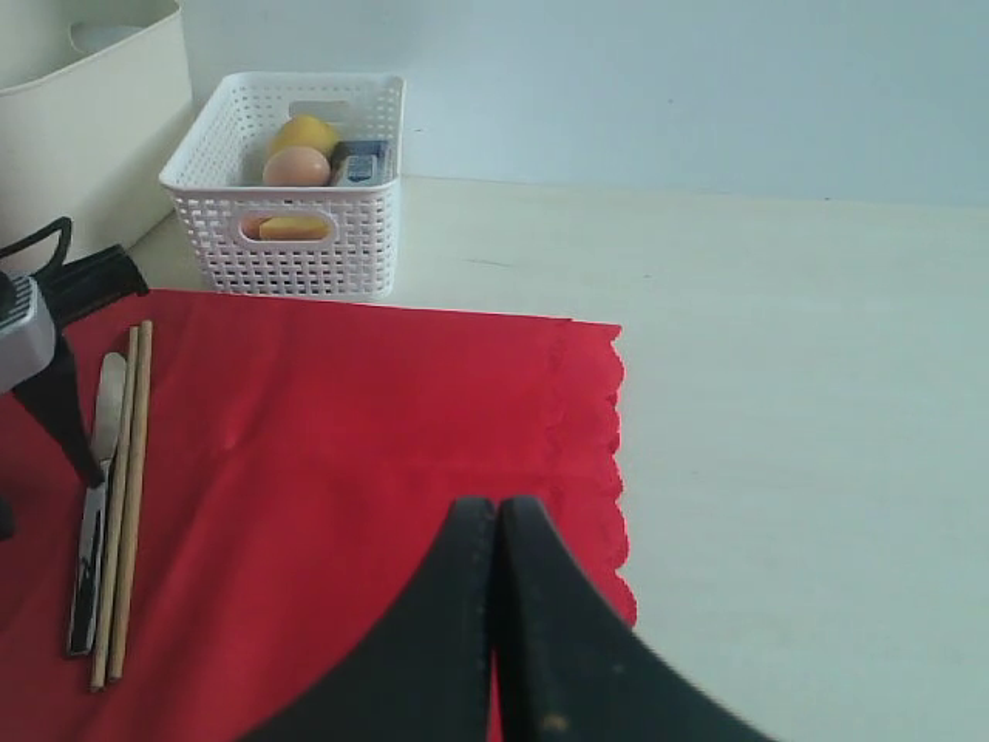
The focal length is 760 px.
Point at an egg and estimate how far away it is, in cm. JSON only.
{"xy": [294, 166], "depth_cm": 57.7}
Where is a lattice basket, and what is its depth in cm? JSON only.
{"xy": [214, 169], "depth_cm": 56.7}
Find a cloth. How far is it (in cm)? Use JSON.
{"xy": [320, 428], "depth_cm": 41.9}
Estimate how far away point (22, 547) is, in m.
0.36
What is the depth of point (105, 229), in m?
0.52
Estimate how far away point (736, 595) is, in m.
0.35
